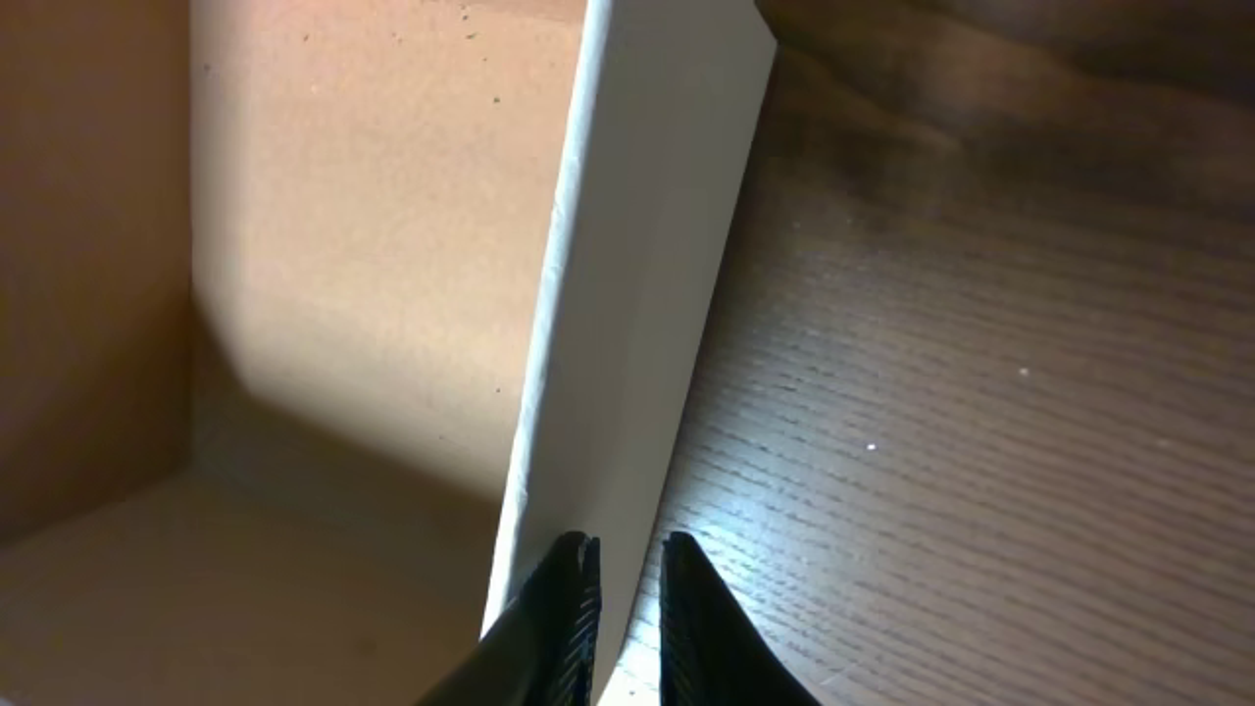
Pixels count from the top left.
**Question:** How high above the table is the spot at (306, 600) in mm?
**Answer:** 32 millimetres.

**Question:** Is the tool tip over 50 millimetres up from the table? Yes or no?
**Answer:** Yes.

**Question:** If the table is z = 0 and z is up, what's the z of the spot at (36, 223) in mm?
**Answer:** 44 millimetres.

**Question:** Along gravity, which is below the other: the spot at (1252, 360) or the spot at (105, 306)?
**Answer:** The spot at (1252, 360).

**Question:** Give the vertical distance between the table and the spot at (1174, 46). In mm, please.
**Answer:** 0 millimetres.

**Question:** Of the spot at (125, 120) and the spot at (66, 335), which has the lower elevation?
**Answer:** The spot at (125, 120).

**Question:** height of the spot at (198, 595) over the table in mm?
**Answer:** 48 millimetres.

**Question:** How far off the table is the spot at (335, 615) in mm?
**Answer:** 32 millimetres.

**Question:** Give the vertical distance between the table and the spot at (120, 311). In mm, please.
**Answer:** 25 millimetres.

